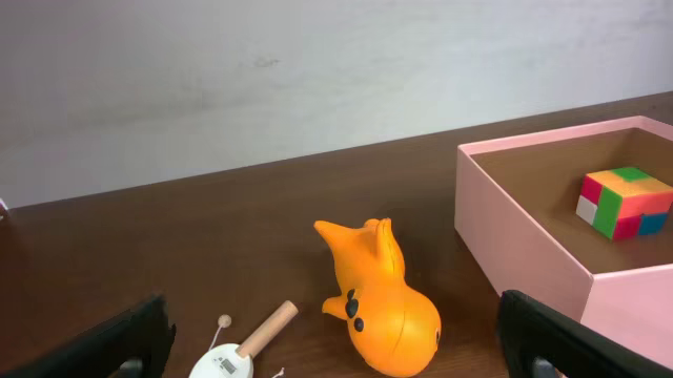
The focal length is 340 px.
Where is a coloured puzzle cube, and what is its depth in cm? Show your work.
Position in the image: (625, 201)
Opposite edges: (609, 238), (636, 168)
Apparent size = √((636 - 609)² + (238 - 168)²) = 75 px
Actual size ≈ 7.4 cm
Depth = focal length · actual size / apparent size = 340 · 7.4 / 75 = 33.5 cm
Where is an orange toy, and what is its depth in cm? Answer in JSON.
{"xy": [389, 313], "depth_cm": 22.3}
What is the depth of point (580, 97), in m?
0.635
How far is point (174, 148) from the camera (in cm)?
59.8
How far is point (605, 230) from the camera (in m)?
0.333
